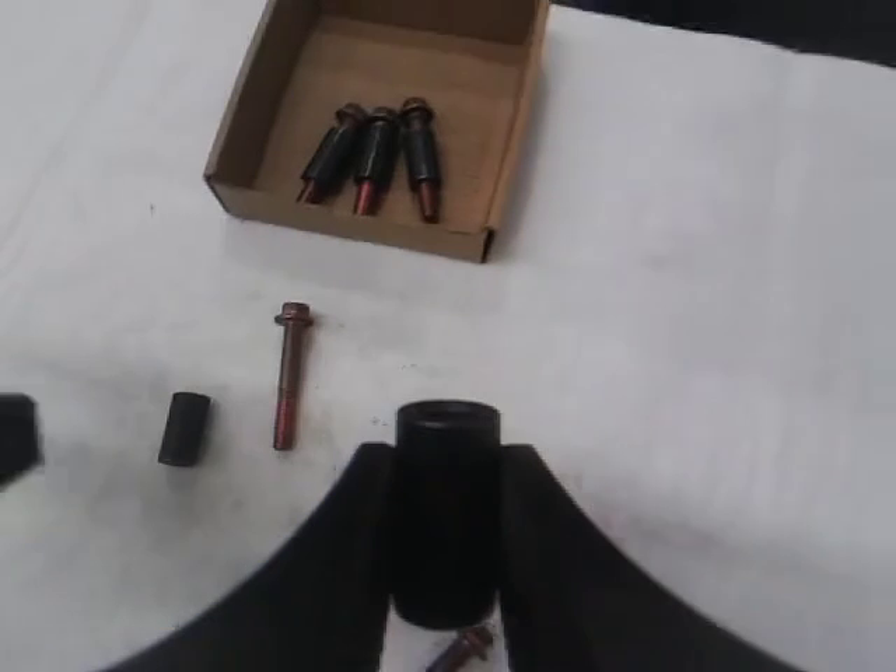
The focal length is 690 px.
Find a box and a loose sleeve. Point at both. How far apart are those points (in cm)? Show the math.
Box: pixel (511, 140), depth ≈ 36.2 cm
Loose sleeve: pixel (184, 430), depth ≈ 33.3 cm
Gap in the image plane ≈ 21.8 cm
Depth gap = 36.2 − 33.3 = 2.9 cm
Total distance = √(gap in the image plane² + depth gap²) = √(21.8² + 2.9²) = 22.0 cm
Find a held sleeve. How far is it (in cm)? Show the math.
Location: (445, 511)
Edges: (441, 630), (445, 401)
Apparent size = √((445 − 441)² + (630 − 401)²) = 229 px
Physical size ≈ 3.6 cm
Distance from the camera = focal length × physical size ÷ apparent size = 690 × 3.6 ÷ 229 = 10.8 cm
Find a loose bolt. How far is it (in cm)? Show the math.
Location: (287, 380)
Edges: (292, 448), (294, 303)
Apparent size = √((294 − 292)² + (448 − 303)²) = 145 px
Physical size ≈ 7.4 cm
Distance from the camera = focal length × physical size ÷ apparent size = 690 × 7.4 ÷ 145 = 35.2 cm
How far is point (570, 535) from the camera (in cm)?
8.7
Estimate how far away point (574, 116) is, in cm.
41.4
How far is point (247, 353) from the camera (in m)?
0.363
